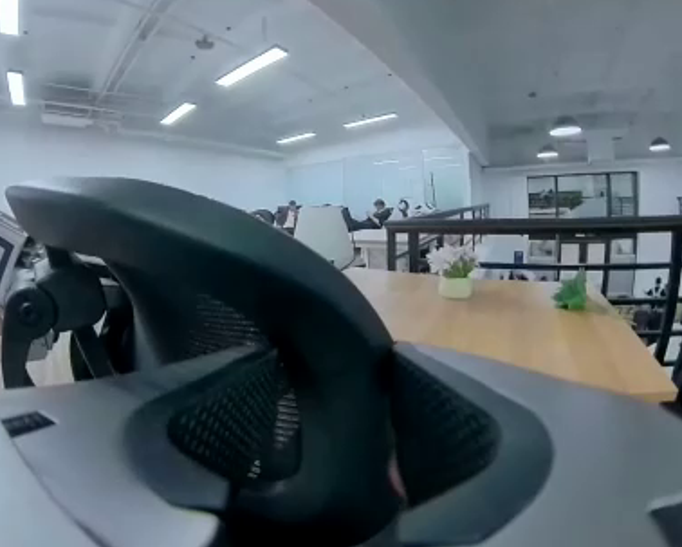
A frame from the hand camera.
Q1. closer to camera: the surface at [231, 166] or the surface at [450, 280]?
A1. surface at [450, 280]

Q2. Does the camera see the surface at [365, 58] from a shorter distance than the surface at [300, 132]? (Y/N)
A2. Y

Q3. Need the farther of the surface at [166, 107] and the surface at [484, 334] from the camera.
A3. surface at [166, 107]

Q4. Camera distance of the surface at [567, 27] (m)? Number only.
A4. 1.93

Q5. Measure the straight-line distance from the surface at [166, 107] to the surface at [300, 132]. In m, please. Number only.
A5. 3.11

